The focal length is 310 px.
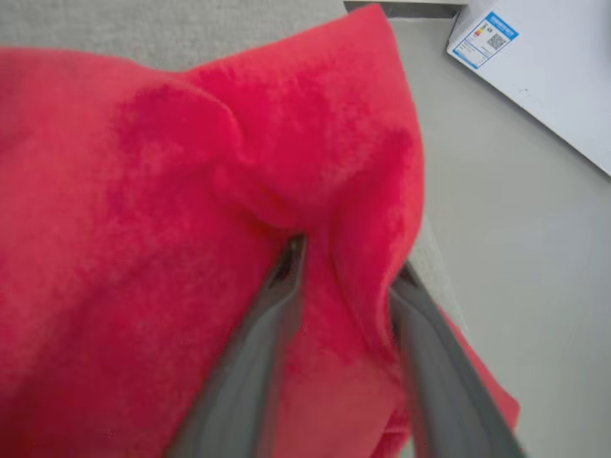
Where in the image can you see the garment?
[91, 223]

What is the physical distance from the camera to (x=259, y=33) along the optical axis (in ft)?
0.468

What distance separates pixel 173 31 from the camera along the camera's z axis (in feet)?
0.419

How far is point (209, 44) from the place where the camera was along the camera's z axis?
13.2 centimetres

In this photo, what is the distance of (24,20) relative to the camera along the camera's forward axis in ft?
0.360

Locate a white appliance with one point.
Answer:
(568, 95)

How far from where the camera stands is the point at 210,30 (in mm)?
134
